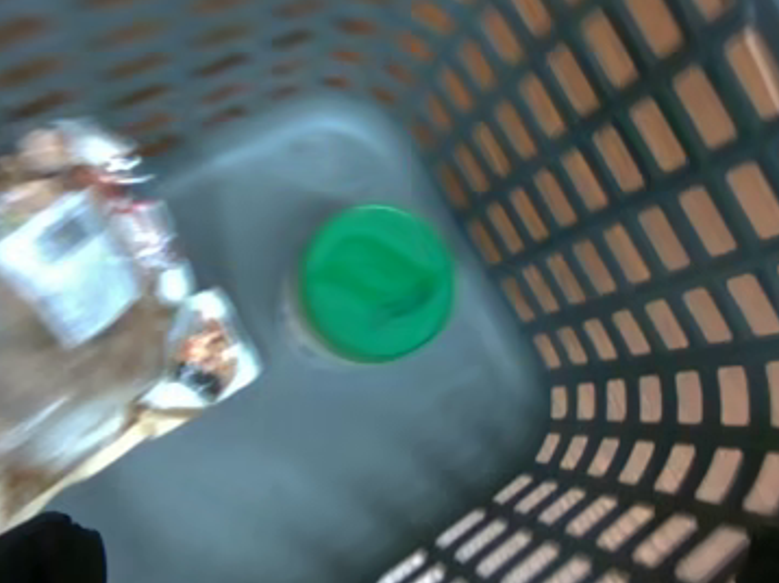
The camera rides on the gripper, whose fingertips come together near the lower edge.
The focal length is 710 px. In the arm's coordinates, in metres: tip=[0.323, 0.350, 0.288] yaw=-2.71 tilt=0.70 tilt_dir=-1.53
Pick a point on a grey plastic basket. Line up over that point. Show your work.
Grey plastic basket: pixel (703, 96)
Where the gripper would land: (245, 467)
Gap right in the picture: about 0.123 m
Gap up in the picture: about 0.123 m
Picture right, in the arm's axes = (cos(yaw), sin(yaw)) = (cos(-2.71), sin(-2.71)) = (-0.908, -0.418)
Picture up, in the arm's axes = (-sin(yaw), cos(yaw)) = (0.418, -0.908)
Move = gap right * picture right + gap up * picture up = 0.123 * (-0.908, -0.418) + 0.123 * (0.418, -0.908) = (-0.060, -0.163) m
Goal = tip + move = (0.323, 0.350) + (-0.060, -0.163) = (0.263, 0.187) m
Length of the move = sqrt((-0.060)^2 + (-0.163)^2) = 0.174 m
Lined up to begin with (within 0.02 m)? 0.174 >= 0.02, so no
